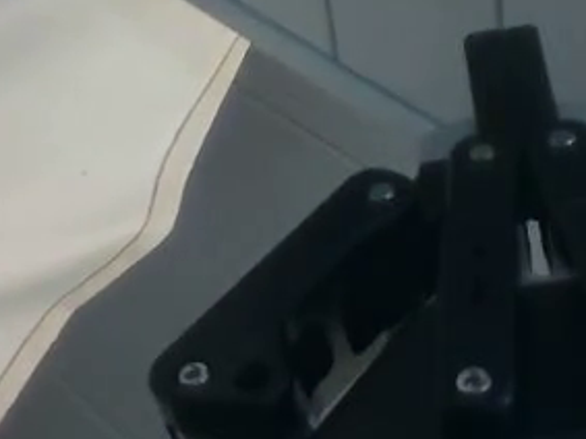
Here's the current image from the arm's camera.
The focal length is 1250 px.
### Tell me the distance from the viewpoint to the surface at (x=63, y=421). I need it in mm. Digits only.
1468

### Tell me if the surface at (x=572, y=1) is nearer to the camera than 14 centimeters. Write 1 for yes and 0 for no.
0

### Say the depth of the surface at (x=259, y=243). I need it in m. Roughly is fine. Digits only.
1.38

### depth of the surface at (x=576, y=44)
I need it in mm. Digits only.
340

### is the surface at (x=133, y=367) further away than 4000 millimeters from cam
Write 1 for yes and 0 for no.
0

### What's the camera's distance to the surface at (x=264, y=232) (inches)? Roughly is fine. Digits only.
54

